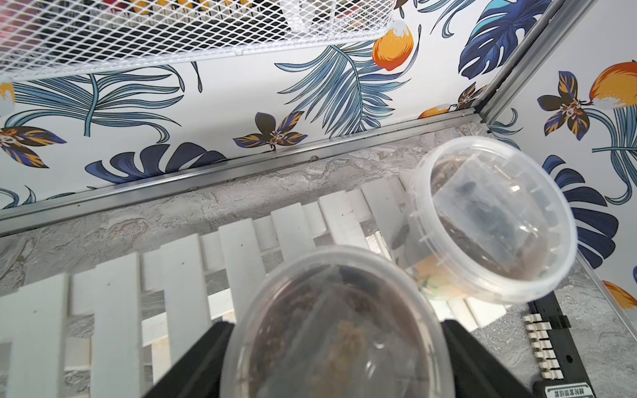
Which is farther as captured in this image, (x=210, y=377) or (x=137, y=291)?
(x=137, y=291)

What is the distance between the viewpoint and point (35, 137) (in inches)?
14.68

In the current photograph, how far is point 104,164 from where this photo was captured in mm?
444

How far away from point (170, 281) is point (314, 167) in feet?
1.26

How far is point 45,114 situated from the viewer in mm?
352

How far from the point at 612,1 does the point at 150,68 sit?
69.5 centimetres

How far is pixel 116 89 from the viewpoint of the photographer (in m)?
0.35

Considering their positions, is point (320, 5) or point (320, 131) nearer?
point (320, 5)

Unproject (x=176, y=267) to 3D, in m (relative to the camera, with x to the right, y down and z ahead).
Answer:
(-0.077, 0.034, 0.157)

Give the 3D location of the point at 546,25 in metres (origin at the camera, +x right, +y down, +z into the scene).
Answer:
(0.435, -0.308, 0.474)

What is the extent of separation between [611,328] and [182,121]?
75.1 cm

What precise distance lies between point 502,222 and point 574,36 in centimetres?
58.9

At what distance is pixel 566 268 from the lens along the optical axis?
0.10m

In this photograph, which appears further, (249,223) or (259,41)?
(259,41)

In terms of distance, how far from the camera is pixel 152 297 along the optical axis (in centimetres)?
15.6

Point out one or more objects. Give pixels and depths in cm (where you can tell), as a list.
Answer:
- shelf [112, 304]: 14.6 cm
- container [336, 351]

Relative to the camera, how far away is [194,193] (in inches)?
18.69

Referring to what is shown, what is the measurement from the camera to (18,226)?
43.6 cm
